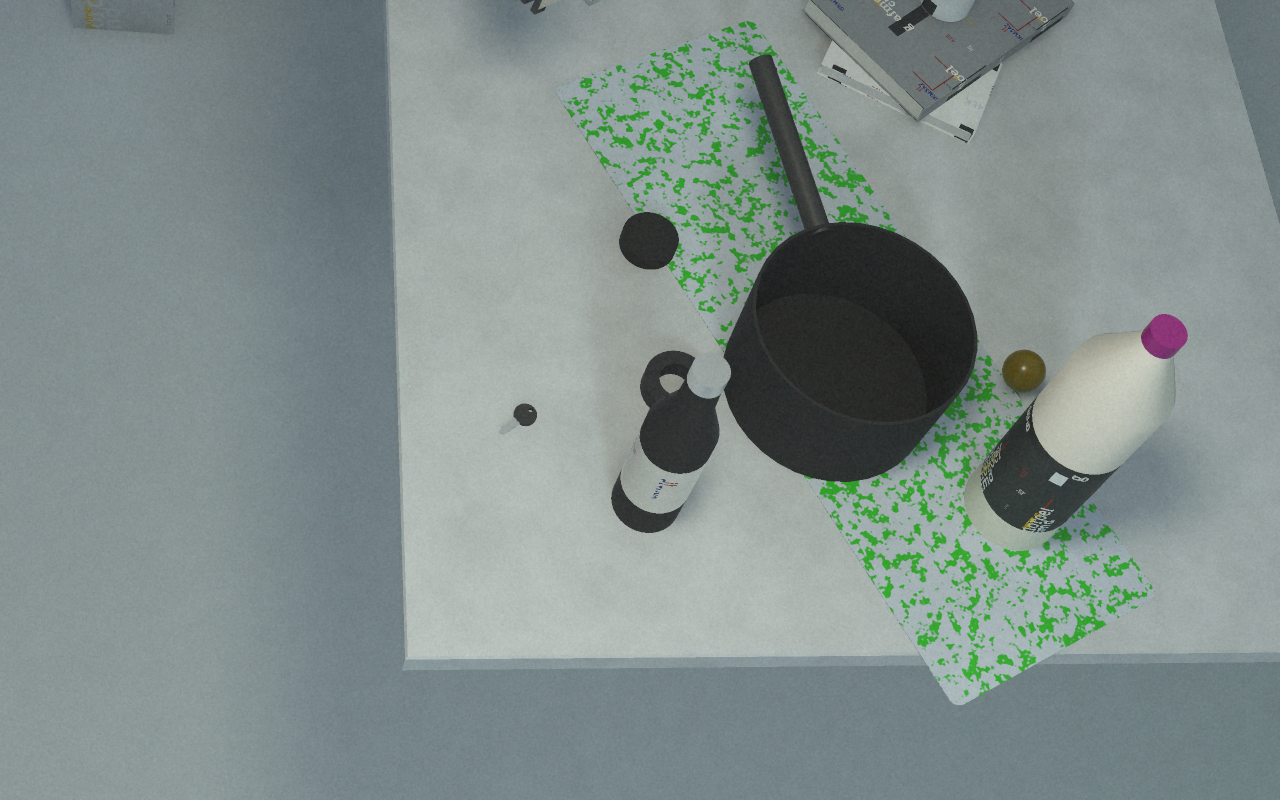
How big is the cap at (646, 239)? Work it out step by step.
Real size ≈ 5.1 cm
Edges: (622, 232), (675, 249)
Size in the image = sqrt((675 - 622)^2 + (249 - 232)^2) = 56 px
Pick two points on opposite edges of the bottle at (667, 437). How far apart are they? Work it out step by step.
Real size ≈ 5.8 cm
Edges: (642, 425), (708, 458)
Size in the image = sqrt((708 - 642)^2 + (458 - 425)^2) = 74 px
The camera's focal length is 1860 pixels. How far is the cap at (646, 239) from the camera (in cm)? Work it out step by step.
Depth = focal length * real size / size in the image = 1860 * 5.1 / 56 = 169.4 cm
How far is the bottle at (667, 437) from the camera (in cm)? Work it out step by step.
Depth = focal length * real size / size in the image = 1860 * 5.8 / 74 = 145.8 cm
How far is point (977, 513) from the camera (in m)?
1.63
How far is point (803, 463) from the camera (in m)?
1.61
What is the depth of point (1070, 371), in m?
1.45
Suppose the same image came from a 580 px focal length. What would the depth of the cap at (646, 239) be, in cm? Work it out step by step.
Depth = focal length * real size / size in the image = 580 * 5.1 / 56 = 52.8 cm
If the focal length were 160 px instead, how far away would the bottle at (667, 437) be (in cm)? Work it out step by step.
Depth = focal length * real size / size in the image = 160 * 5.8 / 74 = 12.5 cm
